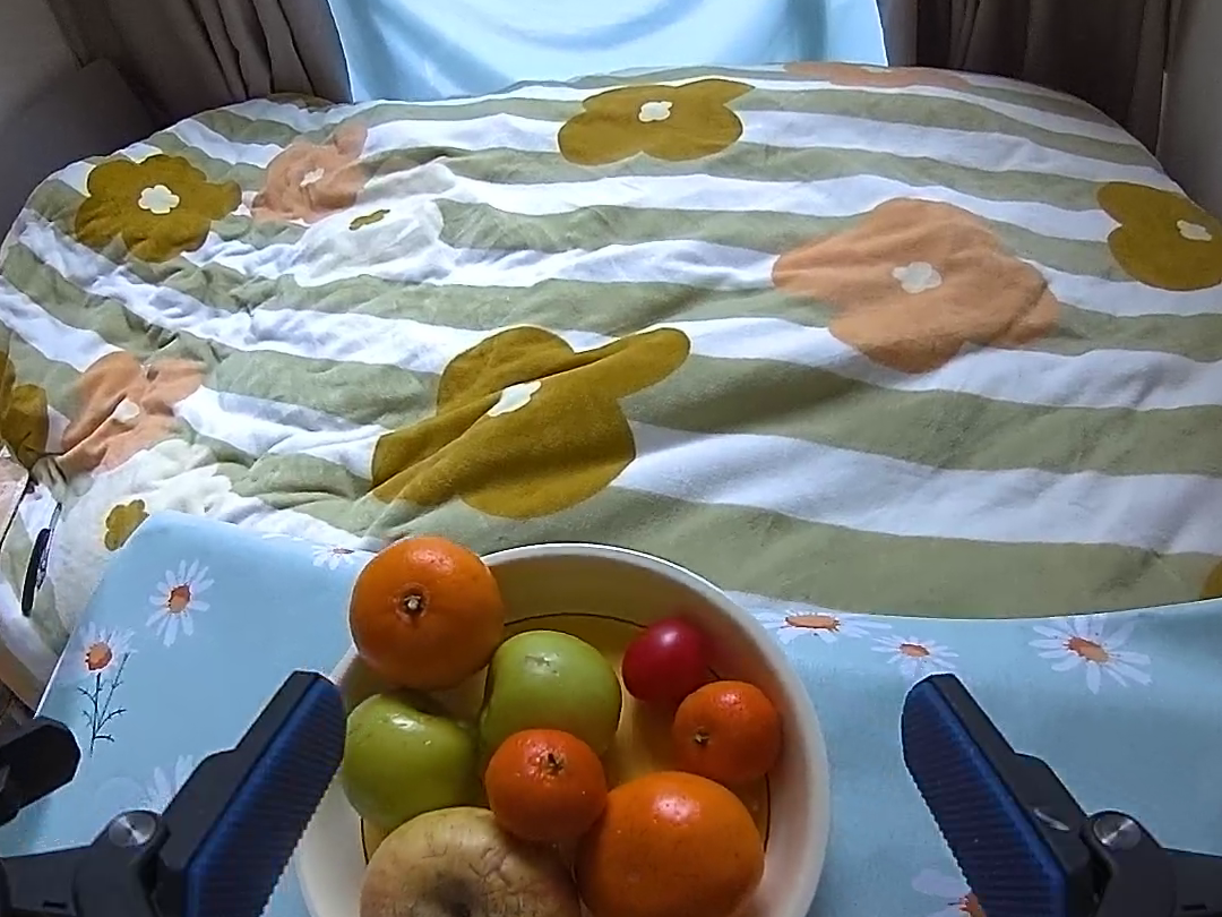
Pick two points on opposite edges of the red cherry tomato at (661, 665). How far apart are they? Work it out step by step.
Physical span: about 3.4 cm
Edges: (629, 690), (703, 635)
Span in pixels = sqrt((703 - 629)^2 + (690 - 635)^2) = 92 px
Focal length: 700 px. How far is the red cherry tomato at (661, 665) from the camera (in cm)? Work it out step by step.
Distance = focal length * physical span / span in pixels = 700 * 3.4 / 92 = 25.9 cm
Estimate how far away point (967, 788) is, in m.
0.085
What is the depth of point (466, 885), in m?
0.178
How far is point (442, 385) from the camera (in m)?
0.680
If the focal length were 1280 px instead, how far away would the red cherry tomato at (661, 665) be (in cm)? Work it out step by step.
Distance = focal length * physical span / span in pixels = 1280 * 3.4 / 92 = 47.3 cm
